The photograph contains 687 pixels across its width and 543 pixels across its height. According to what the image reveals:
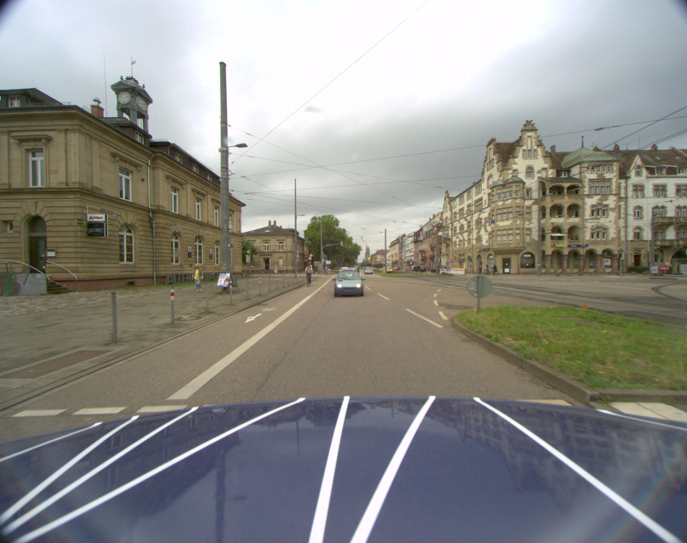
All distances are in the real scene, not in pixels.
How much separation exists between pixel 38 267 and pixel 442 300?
2275 cm

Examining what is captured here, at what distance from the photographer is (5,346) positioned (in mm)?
5782

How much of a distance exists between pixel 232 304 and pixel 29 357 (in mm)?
6615

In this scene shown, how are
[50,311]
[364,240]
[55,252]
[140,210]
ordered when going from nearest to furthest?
[50,311] < [55,252] < [140,210] < [364,240]

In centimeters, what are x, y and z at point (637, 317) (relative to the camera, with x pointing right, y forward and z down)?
(919, 776, 144)

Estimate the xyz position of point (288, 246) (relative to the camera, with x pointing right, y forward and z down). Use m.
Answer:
(-13.42, 62.58, -6.10)

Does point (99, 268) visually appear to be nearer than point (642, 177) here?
Yes

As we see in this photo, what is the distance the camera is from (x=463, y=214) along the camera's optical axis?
5831 centimetres

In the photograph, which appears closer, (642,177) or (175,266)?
(175,266)

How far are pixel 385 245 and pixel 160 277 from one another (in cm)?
3597

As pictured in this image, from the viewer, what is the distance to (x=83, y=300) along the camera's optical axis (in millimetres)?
12481

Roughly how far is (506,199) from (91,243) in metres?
50.5

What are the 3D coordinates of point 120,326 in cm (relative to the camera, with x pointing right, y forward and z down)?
(-653, 755, 162)

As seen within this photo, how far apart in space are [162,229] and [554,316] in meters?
24.4

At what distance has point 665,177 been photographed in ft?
133

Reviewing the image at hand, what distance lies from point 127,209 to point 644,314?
2698 cm

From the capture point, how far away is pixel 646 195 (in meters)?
40.6

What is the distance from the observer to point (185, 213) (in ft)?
75.5

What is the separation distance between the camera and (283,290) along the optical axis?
17988 mm

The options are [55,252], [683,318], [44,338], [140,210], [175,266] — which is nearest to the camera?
[44,338]

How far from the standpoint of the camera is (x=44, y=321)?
8.21 meters

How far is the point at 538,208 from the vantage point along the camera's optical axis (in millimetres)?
41250
